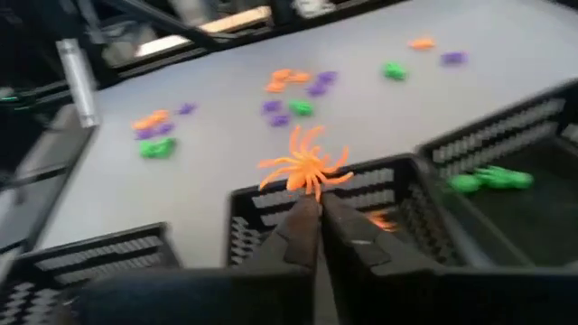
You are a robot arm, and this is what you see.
Tell me how much more distant the point at <474, 40> is than the point at <285, 154>. (Unit: centimeters) Roughly is fine. Reply in plain English.
Answer: The depth of the point at <474, 40> minus the depth of the point at <285, 154> comes out to 6 cm.
Depth of the point at <364, 172> from the viewer (centimeters)? Roughly is fine. Reply in plain English.
Answer: From where the picture was taken, the point at <364, 172> is about 24 cm away.
Depth-wise, how much farther is the point at <200, 175> than the point at <237, 203> (centimeters)? Roughly is fine. Reply in plain English.
Answer: Compared with the point at <237, 203>, the point at <200, 175> is farther from the lens by 11 cm.
Report the depth value at the point at <203, 164>. (Unit: centimeters) Roughly is fine. Reply in plain English.
Answer: The point at <203, 164> lies at roughly 36 cm from the camera.
Quick one: depth of the point at <20, 228> (centimeters)? Roughly is fine. Reply in plain English.
Answer: Along the camera's viewing axis, the point at <20, 228> is 36 cm out.
For the log: distance between the point at <237, 203> and the point at <285, 154> (centimeters)? Roughly is fine. Reply in plain English.
Answer: The point at <237, 203> and the point at <285, 154> sit about 11 cm from each other.
